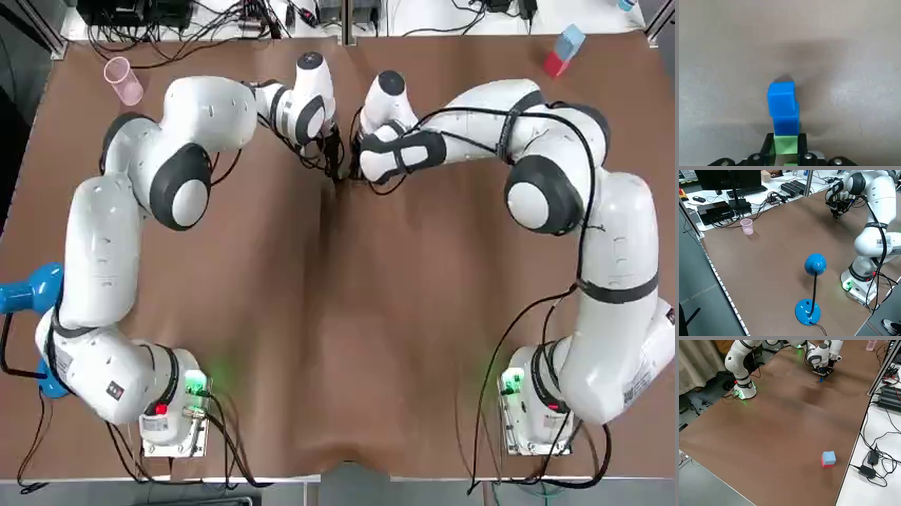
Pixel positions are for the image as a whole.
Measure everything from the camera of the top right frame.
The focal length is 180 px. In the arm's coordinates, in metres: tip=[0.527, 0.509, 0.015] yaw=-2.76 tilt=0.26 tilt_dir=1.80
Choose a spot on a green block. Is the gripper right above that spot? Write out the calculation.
Green block: at (785, 145)
Going straight down, the gripper lands at: (788, 140)
Offset right in the image ≈ 0.000 m
Offset up in the image ≈ 0.011 m (measured parallel to the ground, though from here the point appears below the landing spot)
Image right, in the arm's axes = (cos(yaw), sin(yaw)) = (cos(-2.76), sin(-2.76)) = (-0.928, -0.372)
Image up, in the arm's axes = (-sin(yaw), cos(yaw)) = (0.372, -0.928)
Move = offset right * image right + offset up * image up = 0.000 * (-0.928, -0.372) + 0.011 * (0.372, -0.928) = (0.004, -0.010) m
Target = tip + move = (0.527, 0.509) + (0.004, -0.010) = (0.531, 0.499) m
Length of the move = sqrt(0.004^2 + (-0.010)^2) = 0.011 m
Lined up (within 0.02 m)? 0.011 < 0.02, so yes
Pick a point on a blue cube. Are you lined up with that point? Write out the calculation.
Blue cube: at (783, 105)
Going straight down, the gripper lands at: (788, 140)
Offset right in the image ≈ 0.001 m
Offset up in the image ≈ 0.048 m
Image right, in the arm's axes = (cos(yaw), sin(yaw)) = (cos(-2.76), sin(-2.76)) = (-0.928, -0.372)
Image up, in the arm's axes = (-sin(yaw), cos(yaw)) = (0.372, -0.928)
Move = offset right * image right + offset up * image up = 0.001 * (-0.928, -0.372) + 0.048 * (0.372, -0.928) = (0.017, -0.045) m
Target = tip + move = (0.527, 0.509) + (0.017, -0.045) = (0.544, 0.464) m
Length of the move = sqrt(0.017^2 + (-0.045)^2) = 0.048 m
Lined up (within 0.02 m)? 0.048 >= 0.02, so no
